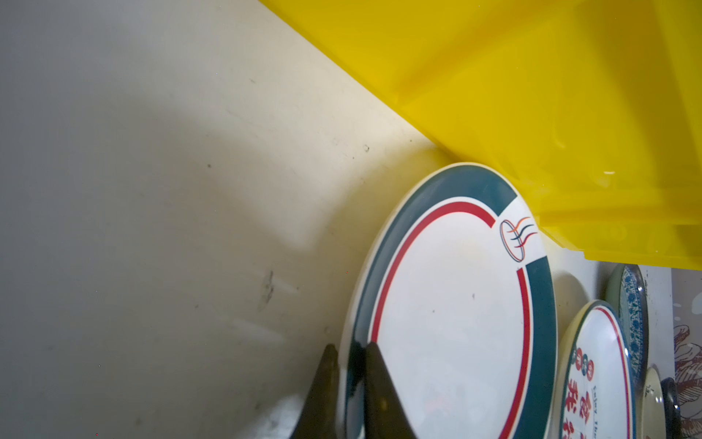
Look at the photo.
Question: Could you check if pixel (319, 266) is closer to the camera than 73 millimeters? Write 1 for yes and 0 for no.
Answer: 0

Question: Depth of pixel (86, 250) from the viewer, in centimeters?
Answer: Its depth is about 6.5 centimeters.

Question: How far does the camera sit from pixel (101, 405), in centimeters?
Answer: I'd say 6.5 centimeters.

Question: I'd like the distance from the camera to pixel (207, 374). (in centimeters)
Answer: The depth is 7.9 centimeters.

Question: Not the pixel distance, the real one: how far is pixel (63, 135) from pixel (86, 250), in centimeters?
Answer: My estimate is 2.8 centimeters.

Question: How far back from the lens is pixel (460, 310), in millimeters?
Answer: I'd say 137 millimeters.

